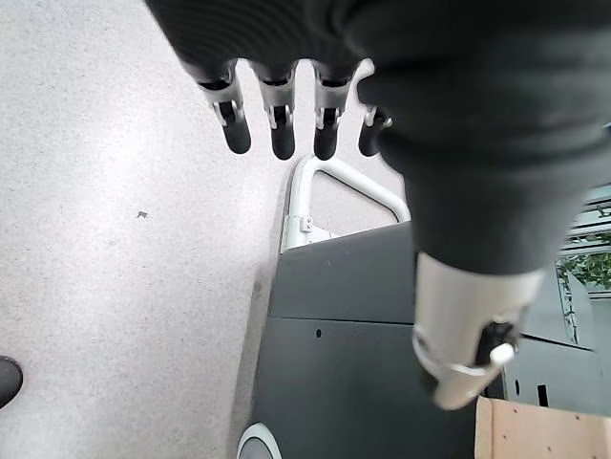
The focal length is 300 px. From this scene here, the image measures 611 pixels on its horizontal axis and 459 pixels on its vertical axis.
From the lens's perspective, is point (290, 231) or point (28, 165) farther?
point (290, 231)

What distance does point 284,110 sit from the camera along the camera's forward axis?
15.7 cm

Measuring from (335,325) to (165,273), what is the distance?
308 mm

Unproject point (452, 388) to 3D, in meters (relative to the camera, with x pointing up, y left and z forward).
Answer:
(-0.040, -0.040, 0.084)

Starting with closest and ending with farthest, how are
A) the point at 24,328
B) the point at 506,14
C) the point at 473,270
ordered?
the point at 506,14 < the point at 473,270 < the point at 24,328

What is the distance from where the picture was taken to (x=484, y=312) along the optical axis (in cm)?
6.6

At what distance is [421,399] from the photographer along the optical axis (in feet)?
0.934

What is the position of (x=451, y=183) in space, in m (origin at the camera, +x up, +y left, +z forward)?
(0.012, -0.026, 0.055)

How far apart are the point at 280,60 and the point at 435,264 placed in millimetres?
64

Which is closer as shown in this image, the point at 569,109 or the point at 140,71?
the point at 569,109

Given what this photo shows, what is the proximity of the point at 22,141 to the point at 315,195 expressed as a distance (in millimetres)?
569

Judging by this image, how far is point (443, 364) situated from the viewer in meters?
0.080

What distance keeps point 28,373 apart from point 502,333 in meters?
0.542

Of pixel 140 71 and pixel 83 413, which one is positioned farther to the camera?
pixel 140 71

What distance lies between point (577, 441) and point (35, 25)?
0.814 m

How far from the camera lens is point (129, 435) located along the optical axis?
43.4 centimetres

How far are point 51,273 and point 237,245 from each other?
0.942 ft

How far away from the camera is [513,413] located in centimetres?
19.1

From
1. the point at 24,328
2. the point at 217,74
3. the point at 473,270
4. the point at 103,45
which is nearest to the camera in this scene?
the point at 473,270

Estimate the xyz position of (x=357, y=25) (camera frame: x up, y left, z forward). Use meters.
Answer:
(0.040, -0.008, 0.054)

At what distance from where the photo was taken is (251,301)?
599mm

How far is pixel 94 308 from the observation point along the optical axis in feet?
1.460

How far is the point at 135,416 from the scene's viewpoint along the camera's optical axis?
444 millimetres
